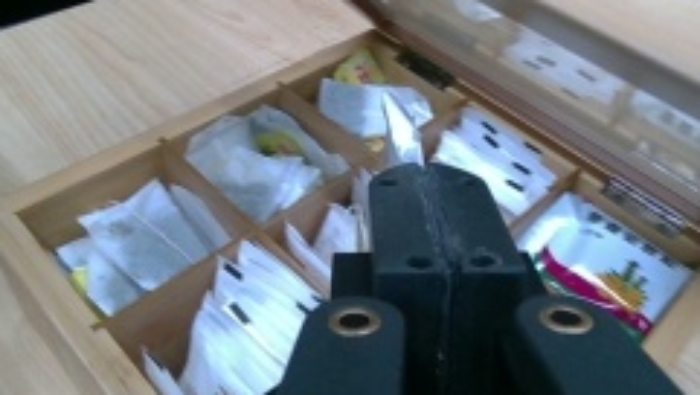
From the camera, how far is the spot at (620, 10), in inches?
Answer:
About 3.4 in from the camera.
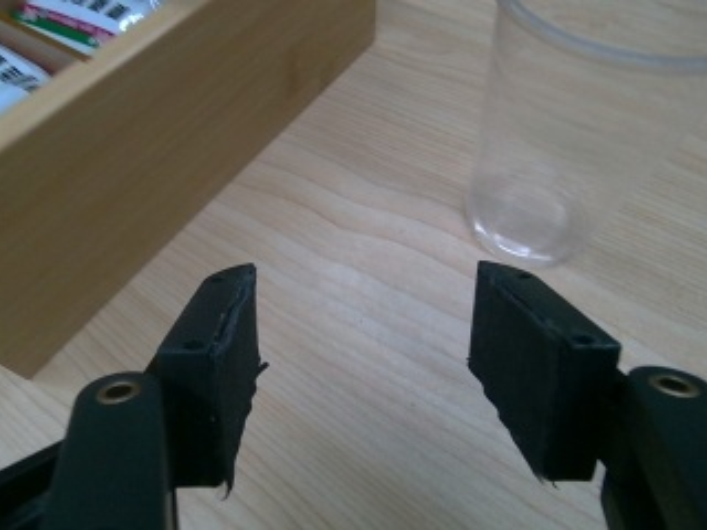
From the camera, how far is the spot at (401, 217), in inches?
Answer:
About 7.8 in from the camera.
